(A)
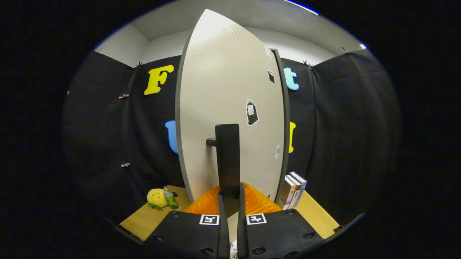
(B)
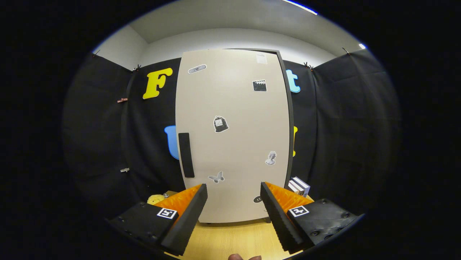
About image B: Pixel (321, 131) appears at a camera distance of 82 cm.
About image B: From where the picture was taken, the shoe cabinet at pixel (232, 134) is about 27 cm away.
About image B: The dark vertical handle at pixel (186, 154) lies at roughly 26 cm from the camera.
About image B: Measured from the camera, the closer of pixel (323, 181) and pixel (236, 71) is pixel (236, 71).
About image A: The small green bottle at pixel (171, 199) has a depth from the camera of 49 cm.
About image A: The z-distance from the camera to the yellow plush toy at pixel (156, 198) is 47 cm.
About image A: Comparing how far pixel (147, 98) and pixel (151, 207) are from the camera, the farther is pixel (147, 98).
